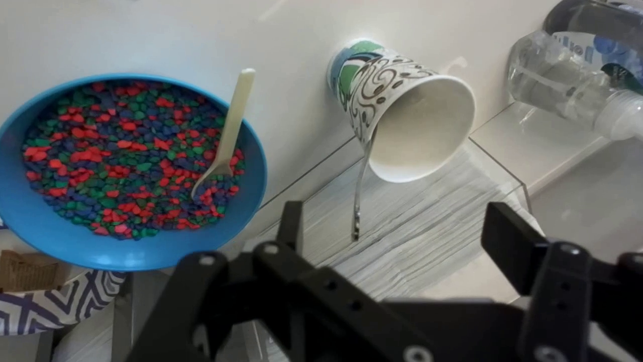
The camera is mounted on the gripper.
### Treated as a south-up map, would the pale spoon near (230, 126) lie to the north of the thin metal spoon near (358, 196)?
No.

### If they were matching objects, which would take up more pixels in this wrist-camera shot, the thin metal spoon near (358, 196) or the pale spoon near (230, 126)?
The pale spoon.

